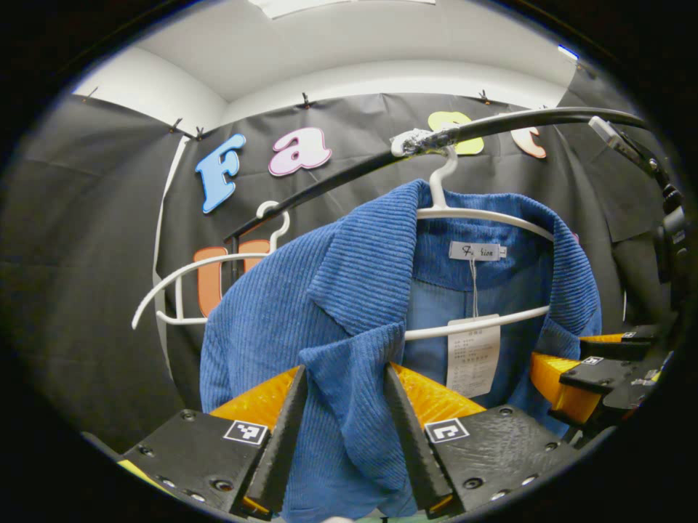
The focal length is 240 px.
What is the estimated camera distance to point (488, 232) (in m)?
0.16

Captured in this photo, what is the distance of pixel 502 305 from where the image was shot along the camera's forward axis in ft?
0.52

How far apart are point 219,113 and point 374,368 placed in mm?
2217

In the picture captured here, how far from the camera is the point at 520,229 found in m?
0.16

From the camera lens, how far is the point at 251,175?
689 mm

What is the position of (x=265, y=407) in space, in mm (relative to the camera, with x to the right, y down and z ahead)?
(-36, 72, 78)

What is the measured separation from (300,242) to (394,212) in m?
0.07

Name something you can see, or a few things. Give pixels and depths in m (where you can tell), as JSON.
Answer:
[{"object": "paper tag", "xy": [474, 357], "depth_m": 0.150}, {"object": "black curved rail", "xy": [538, 120]}, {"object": "blue ribbed corduroy jacket", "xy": [326, 304], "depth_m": 0.135}, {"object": "white plastic hanger", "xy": [486, 217]}]

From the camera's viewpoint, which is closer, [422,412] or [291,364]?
[422,412]

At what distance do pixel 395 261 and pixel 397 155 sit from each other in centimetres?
10.9

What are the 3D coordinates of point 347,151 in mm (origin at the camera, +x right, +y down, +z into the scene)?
(-3, -395, 659)

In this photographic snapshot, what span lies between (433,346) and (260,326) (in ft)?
0.41

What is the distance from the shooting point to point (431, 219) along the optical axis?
0.528ft

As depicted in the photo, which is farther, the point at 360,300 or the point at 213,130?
the point at 213,130

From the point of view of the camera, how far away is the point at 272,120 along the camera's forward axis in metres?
0.73

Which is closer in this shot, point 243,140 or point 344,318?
point 344,318

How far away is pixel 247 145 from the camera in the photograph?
716 millimetres

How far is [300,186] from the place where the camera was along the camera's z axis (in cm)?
66.0
